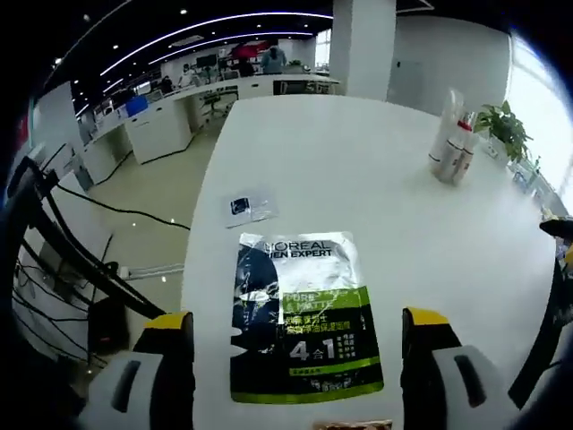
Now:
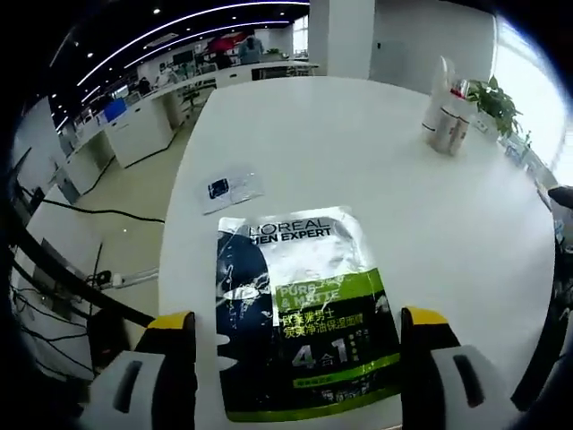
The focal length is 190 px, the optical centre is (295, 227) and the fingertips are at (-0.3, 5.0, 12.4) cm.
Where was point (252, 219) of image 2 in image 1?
[268, 236]
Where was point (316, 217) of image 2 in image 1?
[321, 239]
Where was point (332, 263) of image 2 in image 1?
[330, 279]
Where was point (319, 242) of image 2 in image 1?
[321, 261]
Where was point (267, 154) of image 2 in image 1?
[283, 177]
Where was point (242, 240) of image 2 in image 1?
[258, 253]
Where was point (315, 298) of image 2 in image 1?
[313, 305]
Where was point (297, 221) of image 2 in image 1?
[305, 242]
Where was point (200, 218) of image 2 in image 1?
[223, 230]
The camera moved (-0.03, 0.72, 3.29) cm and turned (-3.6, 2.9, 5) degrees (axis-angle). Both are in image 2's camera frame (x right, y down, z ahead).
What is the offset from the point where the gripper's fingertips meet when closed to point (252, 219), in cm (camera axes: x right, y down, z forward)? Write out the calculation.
In image 1: (268, 236)
Lens distortion: small
With the camera's turn undone = (268, 236) rotated by (3.6, -2.9, -5) degrees = (259, 227)
Parallax in y = 227 - 219 = 8 px, too small to triangulate
Depth by eye ≈ 16.1 cm
Right of the camera = (x - centre x) * depth / focal length = (252 - 295) * 16.1 / 190 = -3.6 cm
Down from the camera = (y - centre y) * depth / focal length = (219 - 227) * 16.1 / 190 = -0.7 cm
From the fingertips = (right, down, depth) - fingertips = (-3.6, -0.7, 16.1) - (-0.3, 5.0, 12.4) = (-3.3, -5.7, 3.7) cm
Between the fingers? no
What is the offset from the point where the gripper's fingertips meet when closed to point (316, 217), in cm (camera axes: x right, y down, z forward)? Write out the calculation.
In image 1: (321, 239)
Lens distortion: small
With the camera's turn undone = (321, 239) rotated by (3.6, -2.9, -5) degrees = (312, 225)
Parallax in y = 225 - 217 = 8 px, too small to triangulate
Depth by eye ≈ 16.1 cm
Right of the camera = (x - centre x) * depth / focal length = (316 - 295) * 16.1 / 190 = 1.8 cm
Down from the camera = (y - centre y) * depth / focal length = (217 - 227) * 16.1 / 190 = -0.8 cm
From the fingertips = (right, down, depth) - fingertips = (1.8, -0.8, 16.1) - (-0.3, 5.0, 12.4) = (2.1, -5.8, 3.7) cm
Between the fingers? no
